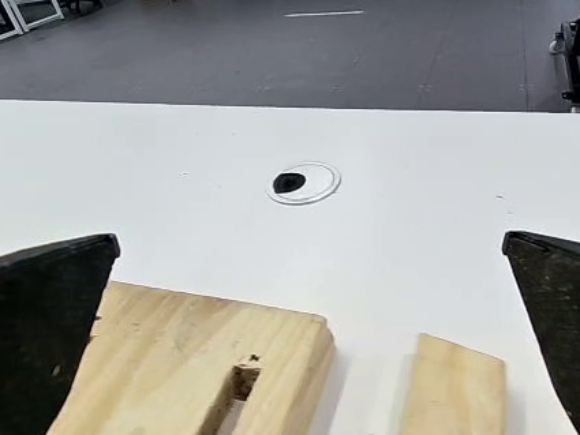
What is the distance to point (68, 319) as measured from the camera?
0.078 m

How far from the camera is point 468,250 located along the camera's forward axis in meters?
0.241

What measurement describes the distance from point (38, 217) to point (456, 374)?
34.9 centimetres

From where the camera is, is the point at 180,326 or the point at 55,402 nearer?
the point at 55,402

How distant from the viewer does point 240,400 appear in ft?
0.565

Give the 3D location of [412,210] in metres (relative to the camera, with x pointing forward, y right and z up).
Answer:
(0.278, 0.083, 0.005)

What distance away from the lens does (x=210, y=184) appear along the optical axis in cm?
35.1

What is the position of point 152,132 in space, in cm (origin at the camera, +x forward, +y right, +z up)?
(45.3, -14.9, 9.2)

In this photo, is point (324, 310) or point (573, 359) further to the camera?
point (324, 310)

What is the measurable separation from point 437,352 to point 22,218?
1.162 feet

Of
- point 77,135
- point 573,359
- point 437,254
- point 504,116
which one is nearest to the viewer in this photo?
point 573,359

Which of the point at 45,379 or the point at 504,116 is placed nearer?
the point at 45,379

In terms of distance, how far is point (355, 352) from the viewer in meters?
0.202

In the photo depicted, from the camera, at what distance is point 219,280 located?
10.21 inches

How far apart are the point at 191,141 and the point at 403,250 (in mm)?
258

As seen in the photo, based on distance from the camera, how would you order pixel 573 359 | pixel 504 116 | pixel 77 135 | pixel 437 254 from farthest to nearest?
pixel 77 135, pixel 504 116, pixel 437 254, pixel 573 359

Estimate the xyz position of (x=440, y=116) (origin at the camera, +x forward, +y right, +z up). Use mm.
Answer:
(369, 134, 90)

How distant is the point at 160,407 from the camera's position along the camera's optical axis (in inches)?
6.59

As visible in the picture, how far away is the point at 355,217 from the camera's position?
28.3cm

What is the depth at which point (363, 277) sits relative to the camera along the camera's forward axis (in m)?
0.239

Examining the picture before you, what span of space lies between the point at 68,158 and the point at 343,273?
0.342 m

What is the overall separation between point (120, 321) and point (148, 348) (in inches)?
1.07

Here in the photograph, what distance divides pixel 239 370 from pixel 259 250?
10.8 cm
